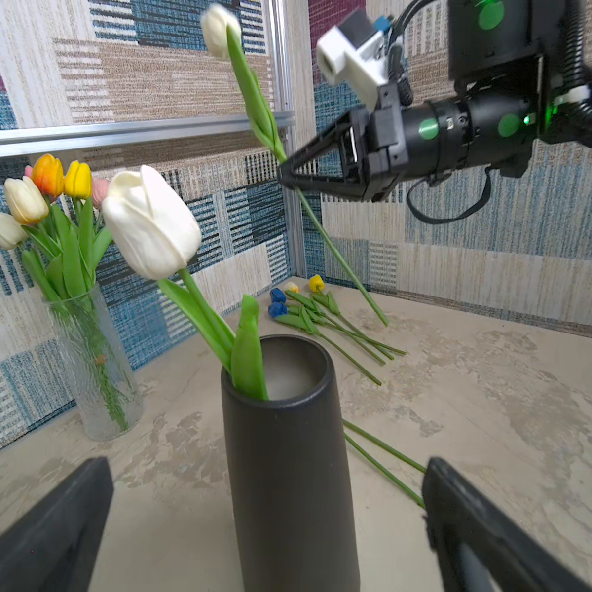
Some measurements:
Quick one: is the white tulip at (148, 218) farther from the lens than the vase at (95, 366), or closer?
closer

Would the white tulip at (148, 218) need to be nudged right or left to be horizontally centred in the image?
right

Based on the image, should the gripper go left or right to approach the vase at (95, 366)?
left

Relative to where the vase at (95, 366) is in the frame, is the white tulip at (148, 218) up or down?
up

